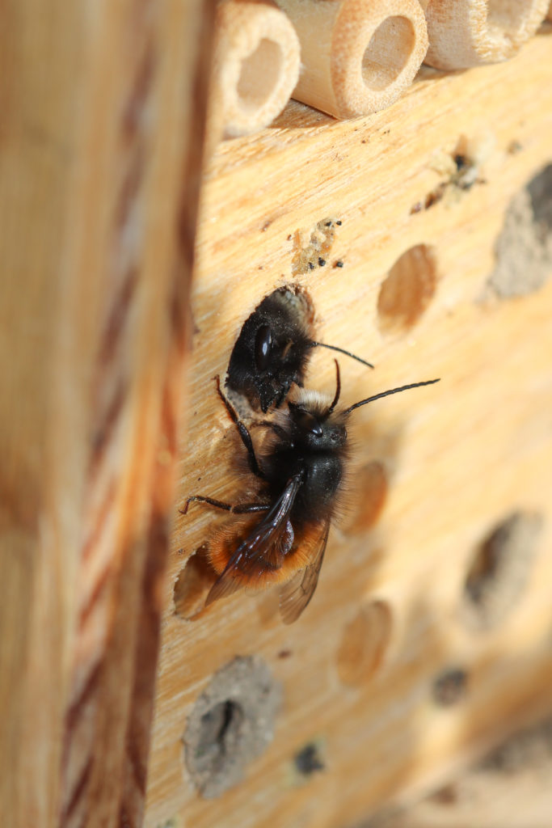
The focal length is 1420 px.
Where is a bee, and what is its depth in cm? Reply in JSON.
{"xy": [286, 499], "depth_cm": 8.1}
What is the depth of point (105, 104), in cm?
5.4
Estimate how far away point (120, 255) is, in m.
0.06
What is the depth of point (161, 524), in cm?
5.9
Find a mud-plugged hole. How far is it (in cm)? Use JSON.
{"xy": [231, 724], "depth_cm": 9.0}
